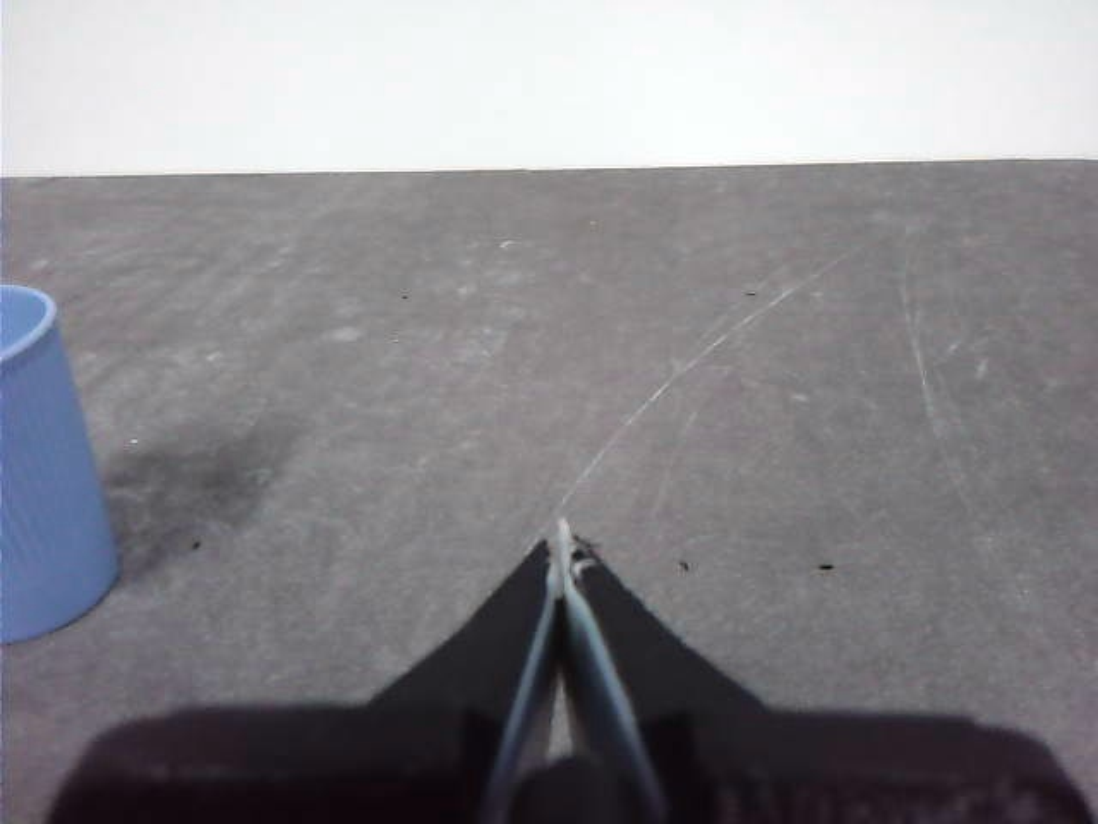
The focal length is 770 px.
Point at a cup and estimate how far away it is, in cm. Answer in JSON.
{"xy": [43, 466], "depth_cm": 25.3}
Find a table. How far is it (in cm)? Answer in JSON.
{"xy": [721, 344], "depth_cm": 43.7}
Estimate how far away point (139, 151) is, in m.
0.741
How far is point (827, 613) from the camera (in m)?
0.273
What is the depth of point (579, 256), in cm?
55.2
